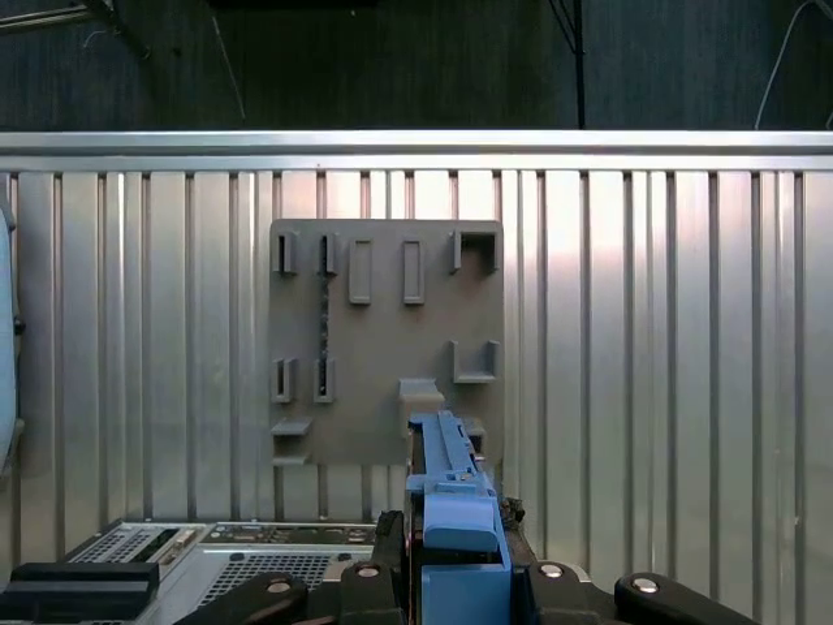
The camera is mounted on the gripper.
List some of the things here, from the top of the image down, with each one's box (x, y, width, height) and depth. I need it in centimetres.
- gray plastic block: [269, 220, 235, 246]; 45.2 cm
- silver metal electronic device: [68, 522, 307, 103]; 37.8 cm

